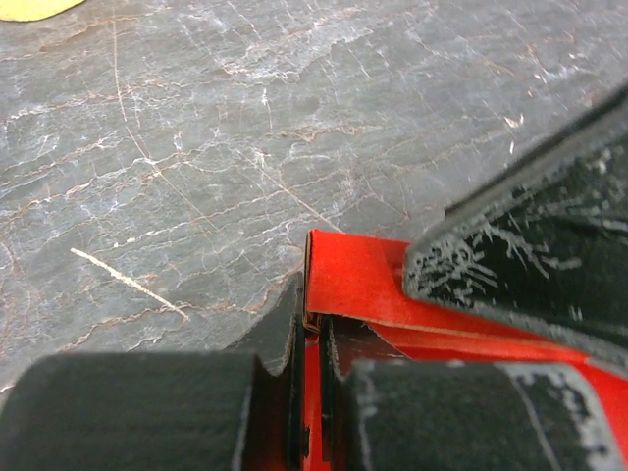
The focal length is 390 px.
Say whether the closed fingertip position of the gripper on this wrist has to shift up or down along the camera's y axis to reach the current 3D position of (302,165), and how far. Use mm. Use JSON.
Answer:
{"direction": "up", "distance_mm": 57}

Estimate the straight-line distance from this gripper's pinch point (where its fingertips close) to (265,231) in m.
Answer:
0.05

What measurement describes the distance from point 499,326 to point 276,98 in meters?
0.18

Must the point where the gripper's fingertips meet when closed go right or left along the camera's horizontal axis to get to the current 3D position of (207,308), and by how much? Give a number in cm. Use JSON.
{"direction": "left", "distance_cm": 4.8}

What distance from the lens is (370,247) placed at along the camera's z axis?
9.8 cm

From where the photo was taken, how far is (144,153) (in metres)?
0.20

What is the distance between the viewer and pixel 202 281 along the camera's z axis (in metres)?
0.18

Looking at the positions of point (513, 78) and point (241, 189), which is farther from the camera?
point (513, 78)

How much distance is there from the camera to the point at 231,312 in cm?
17.3

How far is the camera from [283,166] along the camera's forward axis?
203 millimetres

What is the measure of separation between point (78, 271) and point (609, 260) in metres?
0.20

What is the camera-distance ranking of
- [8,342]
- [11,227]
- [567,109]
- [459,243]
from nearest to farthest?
[459,243] → [8,342] → [11,227] → [567,109]

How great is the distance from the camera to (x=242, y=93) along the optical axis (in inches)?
8.76

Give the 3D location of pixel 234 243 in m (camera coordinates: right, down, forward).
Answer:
(-0.042, 0.004, 0.186)

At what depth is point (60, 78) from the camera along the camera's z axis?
0.23 meters

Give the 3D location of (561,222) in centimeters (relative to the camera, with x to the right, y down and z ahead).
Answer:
(4.4, -0.3, 6.9)

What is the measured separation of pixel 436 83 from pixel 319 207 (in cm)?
10.8

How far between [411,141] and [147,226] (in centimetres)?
14.5

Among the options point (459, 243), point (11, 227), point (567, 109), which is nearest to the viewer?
point (459, 243)

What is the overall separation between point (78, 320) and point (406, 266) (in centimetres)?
15.4

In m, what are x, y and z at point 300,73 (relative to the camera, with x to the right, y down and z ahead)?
(-0.012, -0.098, 0.229)

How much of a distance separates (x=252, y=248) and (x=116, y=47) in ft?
0.53

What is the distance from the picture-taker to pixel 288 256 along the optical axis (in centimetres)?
18.4

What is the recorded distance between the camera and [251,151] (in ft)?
0.68

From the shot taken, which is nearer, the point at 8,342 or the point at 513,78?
the point at 8,342

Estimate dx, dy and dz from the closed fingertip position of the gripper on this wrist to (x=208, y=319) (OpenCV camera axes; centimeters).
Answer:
(-4.7, 1.8, 2.2)

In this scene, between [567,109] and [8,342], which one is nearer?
[8,342]
